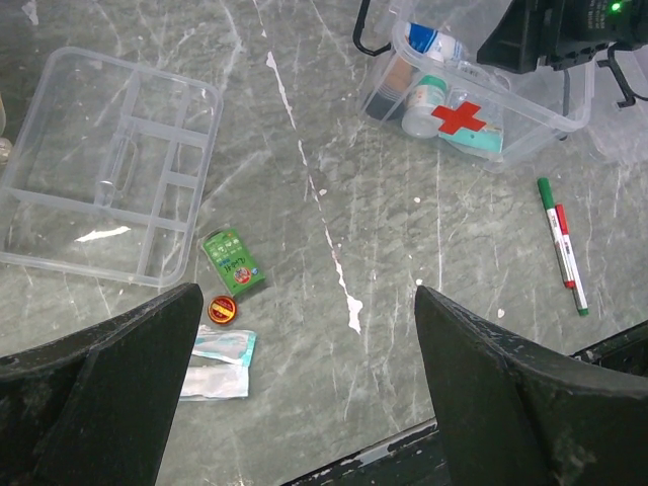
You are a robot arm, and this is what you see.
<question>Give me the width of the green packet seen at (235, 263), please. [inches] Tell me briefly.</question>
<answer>About 1.3 inches.</answer>
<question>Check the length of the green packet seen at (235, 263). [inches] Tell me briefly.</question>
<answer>Around 2.3 inches, longest side.</answer>
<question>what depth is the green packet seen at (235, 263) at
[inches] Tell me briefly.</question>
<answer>14.1 inches, roughly.</answer>
